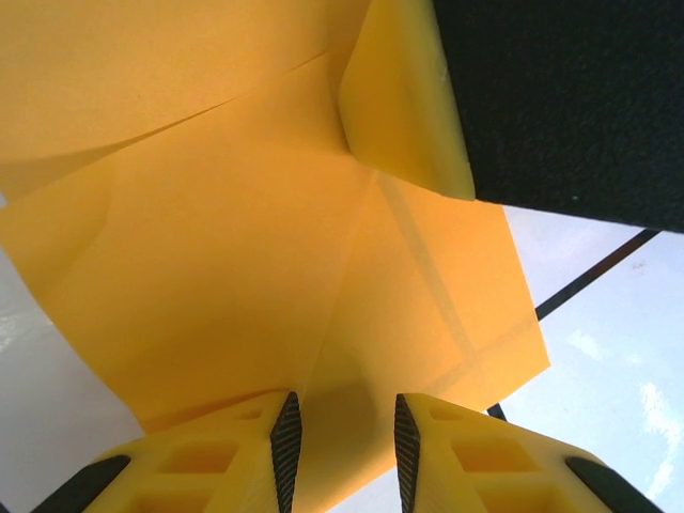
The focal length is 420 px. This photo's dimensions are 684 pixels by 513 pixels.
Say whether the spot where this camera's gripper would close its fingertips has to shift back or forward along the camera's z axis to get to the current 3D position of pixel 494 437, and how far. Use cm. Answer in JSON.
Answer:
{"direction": "back", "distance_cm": 2.5}

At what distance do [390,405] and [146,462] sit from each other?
58mm

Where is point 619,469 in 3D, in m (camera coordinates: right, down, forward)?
(0.087, 0.065, 0.130)

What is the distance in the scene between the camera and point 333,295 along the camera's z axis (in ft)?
0.312

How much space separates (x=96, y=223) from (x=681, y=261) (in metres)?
0.158

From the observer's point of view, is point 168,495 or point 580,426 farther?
point 580,426

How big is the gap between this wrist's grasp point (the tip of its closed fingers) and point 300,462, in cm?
1.7

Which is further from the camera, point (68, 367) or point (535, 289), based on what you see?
point (535, 289)

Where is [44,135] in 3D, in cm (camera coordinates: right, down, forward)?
(-5.3, -2.2, 7.5)

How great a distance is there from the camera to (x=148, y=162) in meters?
0.081

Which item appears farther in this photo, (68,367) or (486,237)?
(486,237)

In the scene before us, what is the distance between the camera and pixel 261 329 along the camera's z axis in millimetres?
91

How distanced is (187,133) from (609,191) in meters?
0.071

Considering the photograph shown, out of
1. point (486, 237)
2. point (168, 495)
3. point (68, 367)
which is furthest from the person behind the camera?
point (486, 237)

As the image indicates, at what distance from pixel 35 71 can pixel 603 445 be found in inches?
6.65

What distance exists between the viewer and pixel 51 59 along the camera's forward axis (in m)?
0.074

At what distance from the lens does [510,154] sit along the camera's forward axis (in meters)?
0.053

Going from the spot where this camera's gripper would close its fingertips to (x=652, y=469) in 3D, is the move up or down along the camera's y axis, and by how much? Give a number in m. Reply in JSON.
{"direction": "down", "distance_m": 0.033}

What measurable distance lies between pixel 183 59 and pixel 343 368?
0.238ft

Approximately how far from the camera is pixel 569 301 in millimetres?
116

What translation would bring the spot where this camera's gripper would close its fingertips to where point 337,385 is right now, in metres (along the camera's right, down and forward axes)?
(-0.002, -0.005, 0.004)

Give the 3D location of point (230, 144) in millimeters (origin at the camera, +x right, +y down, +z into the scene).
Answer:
(-22, -23, 85)

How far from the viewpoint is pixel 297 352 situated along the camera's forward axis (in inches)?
3.70

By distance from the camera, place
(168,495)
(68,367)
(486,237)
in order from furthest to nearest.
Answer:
(486,237) → (68,367) → (168,495)

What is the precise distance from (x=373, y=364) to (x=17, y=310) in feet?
0.239

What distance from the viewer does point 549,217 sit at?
0.111 m

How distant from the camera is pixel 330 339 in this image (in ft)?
0.315
